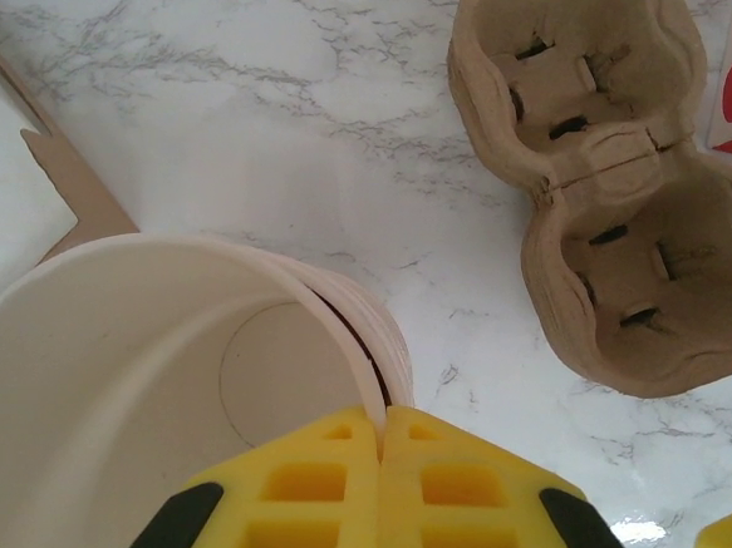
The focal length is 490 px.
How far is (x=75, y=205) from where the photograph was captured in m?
0.255

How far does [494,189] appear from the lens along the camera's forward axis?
0.300 metres

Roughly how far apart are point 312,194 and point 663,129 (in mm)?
191

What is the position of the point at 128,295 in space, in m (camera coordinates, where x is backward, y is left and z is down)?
(-0.116, 0.056, 0.005)

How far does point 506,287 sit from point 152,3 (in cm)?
28.5

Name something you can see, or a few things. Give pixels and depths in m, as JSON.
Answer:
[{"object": "top cup", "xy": [129, 360], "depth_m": 0.134}]

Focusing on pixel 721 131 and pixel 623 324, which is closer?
pixel 623 324

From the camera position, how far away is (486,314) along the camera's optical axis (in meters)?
0.297

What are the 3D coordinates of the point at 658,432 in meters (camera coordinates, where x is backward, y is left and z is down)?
(-0.290, -0.178, 0.096)

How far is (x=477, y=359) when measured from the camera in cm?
29.6

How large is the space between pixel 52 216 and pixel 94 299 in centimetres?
20.4

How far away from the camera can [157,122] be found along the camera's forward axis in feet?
1.015

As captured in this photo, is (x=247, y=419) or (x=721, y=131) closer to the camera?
(x=247, y=419)

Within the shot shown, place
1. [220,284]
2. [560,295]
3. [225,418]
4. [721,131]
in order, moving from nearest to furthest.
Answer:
[220,284]
[225,418]
[560,295]
[721,131]

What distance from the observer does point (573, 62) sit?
0.264m

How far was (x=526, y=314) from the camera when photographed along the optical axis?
0.296 m

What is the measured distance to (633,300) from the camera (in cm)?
25.9

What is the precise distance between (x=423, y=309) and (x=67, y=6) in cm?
29.4
